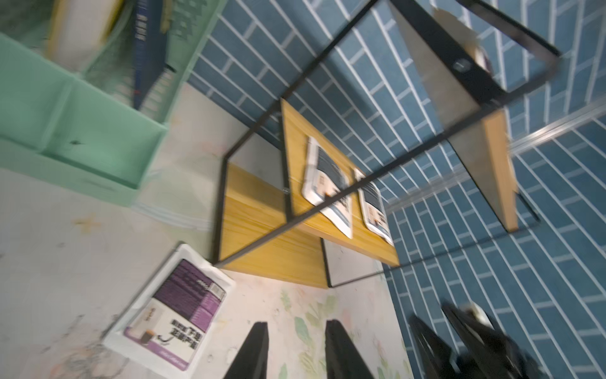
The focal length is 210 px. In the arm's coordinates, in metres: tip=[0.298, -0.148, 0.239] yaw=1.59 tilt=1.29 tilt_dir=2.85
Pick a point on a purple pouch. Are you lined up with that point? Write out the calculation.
Purple pouch: at (176, 308)
Spot straight below the gripper: (132, 360)
Offset right in the picture ~ 0.027 m
Offset up in the picture ~ 0.052 m
Picture right, in the arm's axes = (cos(yaw), sin(yaw)) = (cos(1.59), sin(1.59)) = (-0.019, 1.000)
Picture up, in the arm's axes = (-sin(yaw), cos(yaw)) = (-1.000, -0.019)
Move = offset right * picture right + offset up * picture up = 0.027 * (-0.019, 1.000) + 0.052 * (-1.000, -0.019) = (-0.053, 0.026) m
Target = tip + move = (0.298, -0.148) + (-0.053, 0.026) = (0.245, -0.122) m
Length of the move = sqrt((-0.053)**2 + 0.026**2) = 0.059 m
Lined up (within 0.02 m)? 0.059 >= 0.02, so no
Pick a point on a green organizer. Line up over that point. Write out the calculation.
Green organizer: at (81, 131)
Spot straight below the gripper: (132, 360)
Offset right in the picture ~ -0.144 m
Offset up in the picture ~ 0.193 m
Picture right, in the arm's axes = (cos(yaw), sin(yaw)) = (cos(1.59), sin(1.59)) = (-0.019, 1.000)
Picture up, in the arm's axes = (-sin(yaw), cos(yaw)) = (-1.000, -0.019)
Move = offset right * picture right + offset up * picture up = -0.144 * (-0.019, 1.000) + 0.193 * (-1.000, -0.019) = (-0.190, -0.148) m
Target = tip + move = (0.298, -0.148) + (-0.190, -0.148) = (0.108, -0.296) m
Length of the move = sqrt((-0.190)**2 + (-0.148)**2) = 0.241 m
Lined up before moving (within 0.02 m)? 0.241 >= 0.02, so no
